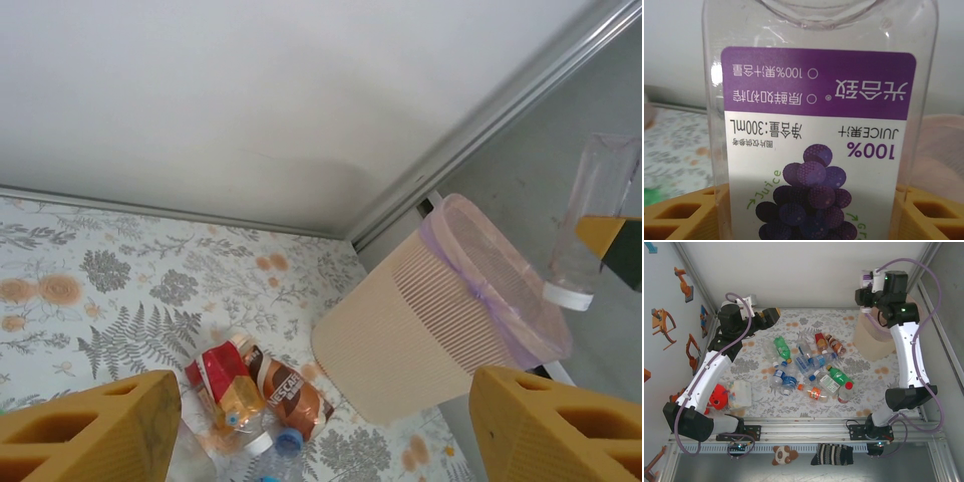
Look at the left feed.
<question>Would you say the brown-labelled bottle at x=288, y=388 is less than 20 cm from the gripper's fingertips? Write 1 for yes and 0 for no.</question>
<answer>0</answer>
<question>Advance the TCP 20 cm along its approach direction: would it remain short of the red-labelled bottle at x=224, y=380? Write 1 for yes and 0 for no.</question>
<answer>1</answer>
<question>Is the red-labelled bottle at x=224, y=380 on the left or right of the gripper as seen in the photo?</question>
<answer>For alignment with the red-labelled bottle at x=224, y=380, the direction of travel is left.</answer>
<question>distance left right from fingers to the juice bottle at x=605, y=177? A rough figure will do.</question>
<answer>Relative to the jaws, the side-to-side position of the juice bottle at x=605, y=177 is 24 cm to the right.</answer>
